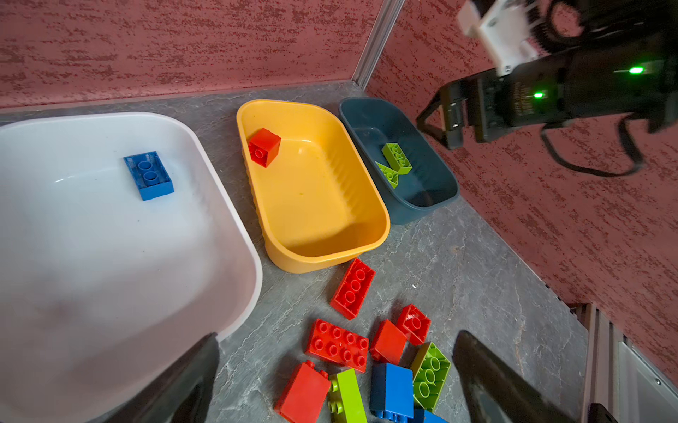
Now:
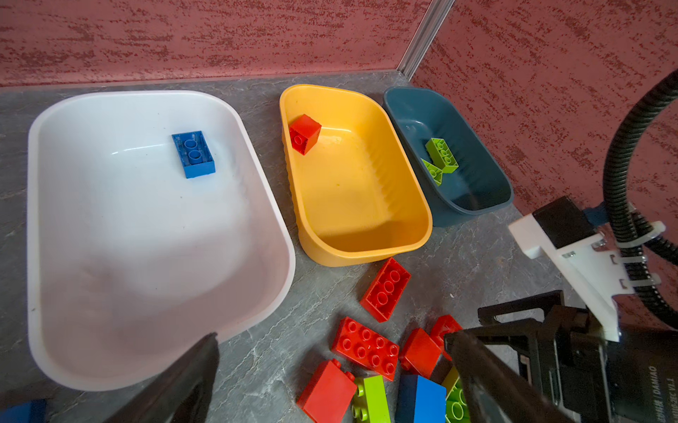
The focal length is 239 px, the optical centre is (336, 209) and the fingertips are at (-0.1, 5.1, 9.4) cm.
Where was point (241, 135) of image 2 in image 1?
[198, 153]
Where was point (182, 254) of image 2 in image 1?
[143, 278]
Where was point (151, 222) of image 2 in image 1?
[106, 249]
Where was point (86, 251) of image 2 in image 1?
[32, 286]
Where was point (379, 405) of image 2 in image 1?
[353, 397]
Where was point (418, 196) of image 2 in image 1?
[376, 198]
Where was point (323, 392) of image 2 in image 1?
[299, 393]
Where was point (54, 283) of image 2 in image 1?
out of view
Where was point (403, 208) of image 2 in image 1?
[364, 210]
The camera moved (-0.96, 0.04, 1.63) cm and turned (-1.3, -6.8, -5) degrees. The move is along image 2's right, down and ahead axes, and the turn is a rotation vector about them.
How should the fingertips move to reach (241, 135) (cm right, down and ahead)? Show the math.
Same point in image 1: (198, 153)
Lens distortion: small
With the camera's turn undone = (198, 153) rotated by (1.3, 6.8, 5) degrees = (238, 141)
Shift in y = 141 - 135 = 6 px, too small to triangulate
Estimated depth: about 26.0 cm
Right of the camera: about -10.4 cm
Down from the camera: about -7.6 cm
Offset = (right, down, depth) - fingertips = (-10.4, -7.6, 26.0) - (-0.1, 5.1, 9.4) = (-10.3, -12.7, 16.6) cm
Is that point where the fingertips would close? no
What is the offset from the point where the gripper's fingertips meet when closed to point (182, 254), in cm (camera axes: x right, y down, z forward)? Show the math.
Same point in image 1: (143, 278)
Lens distortion: small
With the camera's turn undone = (143, 278) rotated by (1.3, 6.8, 5) degrees = (182, 252)
Shift in y = 252 - 254 = -2 px, too small to triangulate
Estimated depth: about 24.0 cm
Right of the camera: about -15.5 cm
Down from the camera: about 4.2 cm
Offset = (right, down, depth) - fingertips = (-15.5, 4.2, 24.0) - (-0.1, 5.1, 9.4) = (-15.4, -0.9, 14.6) cm
Is that point where the fingertips would close? no
